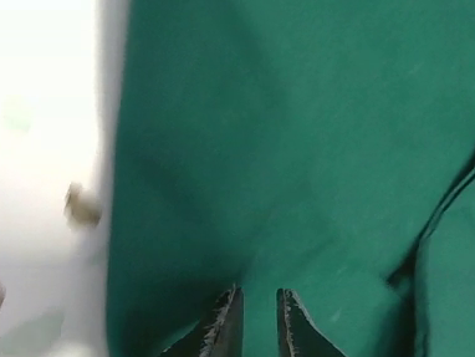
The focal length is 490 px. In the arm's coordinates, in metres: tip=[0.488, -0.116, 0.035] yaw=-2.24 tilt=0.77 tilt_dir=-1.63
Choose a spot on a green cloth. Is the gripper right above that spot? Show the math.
Green cloth: pixel (356, 85)
Going straight down, the gripper lands at: (232, 271)
Offset right in the image ≈ 0.054 m
Offset up in the image ≈ 0.054 m
Image right, in the arm's axes = (cos(yaw), sin(yaw)) = (cos(-2.24), sin(-2.24)) = (-0.620, -0.784)
Image up, in the arm's axes = (-sin(yaw), cos(yaw)) = (0.784, -0.620)
Move = offset right * image right + offset up * image up = 0.054 * (-0.620, -0.784) + 0.054 * (0.784, -0.620) = (0.009, -0.076) m
New position = tip + move = (0.488, -0.116) + (0.009, -0.076) = (0.497, -0.192) m
Distance to move = sqrt(0.009^2 + (-0.076)^2) = 0.077 m
Lined up (within 0.02 m)? 0.077 >= 0.02, so no
